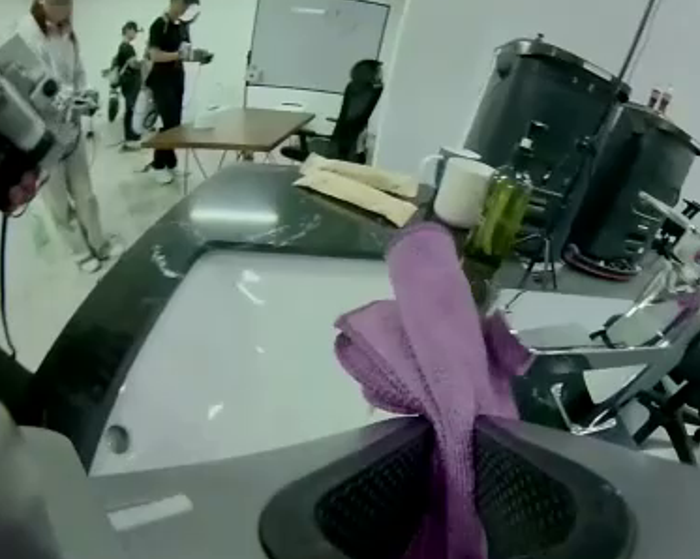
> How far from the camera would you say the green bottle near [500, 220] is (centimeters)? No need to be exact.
It's 31 cm away.
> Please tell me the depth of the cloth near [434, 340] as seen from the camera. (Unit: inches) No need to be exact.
Close to 4 in.
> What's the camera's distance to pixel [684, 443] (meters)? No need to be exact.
I'd say 0.38 m.
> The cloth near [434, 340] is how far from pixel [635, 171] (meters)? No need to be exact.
My estimate is 1.73 m.
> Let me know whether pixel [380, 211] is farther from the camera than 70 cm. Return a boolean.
False
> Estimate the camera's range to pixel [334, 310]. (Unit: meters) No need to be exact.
Estimated at 0.28 m.
